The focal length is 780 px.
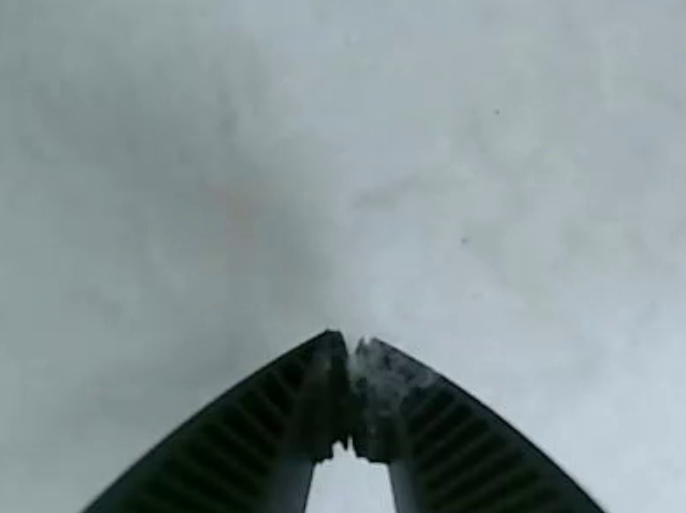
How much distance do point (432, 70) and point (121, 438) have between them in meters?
0.086

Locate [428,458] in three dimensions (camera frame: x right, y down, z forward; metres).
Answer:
(0.012, 0.027, 0.105)

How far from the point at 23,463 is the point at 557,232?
10.4 centimetres

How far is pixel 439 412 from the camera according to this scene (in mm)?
113

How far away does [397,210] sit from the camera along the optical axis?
147 millimetres

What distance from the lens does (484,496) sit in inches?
3.82

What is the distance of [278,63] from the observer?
14.4 centimetres

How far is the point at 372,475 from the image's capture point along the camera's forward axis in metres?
0.143

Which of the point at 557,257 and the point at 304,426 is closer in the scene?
the point at 304,426

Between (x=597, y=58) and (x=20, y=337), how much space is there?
0.387 feet

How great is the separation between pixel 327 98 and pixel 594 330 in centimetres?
6.9

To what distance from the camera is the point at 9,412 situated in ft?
0.441

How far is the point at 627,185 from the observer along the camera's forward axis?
0.154 meters

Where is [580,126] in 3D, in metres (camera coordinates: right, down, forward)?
(0.047, -0.026, 0.153)

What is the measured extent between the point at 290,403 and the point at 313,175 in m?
0.045

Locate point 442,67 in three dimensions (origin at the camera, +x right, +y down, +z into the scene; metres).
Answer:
(0.019, -0.036, 0.149)

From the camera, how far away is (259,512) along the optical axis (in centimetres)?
9.8

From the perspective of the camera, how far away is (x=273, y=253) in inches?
5.61

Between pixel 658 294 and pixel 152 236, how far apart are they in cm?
9.8

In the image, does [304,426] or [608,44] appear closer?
[304,426]
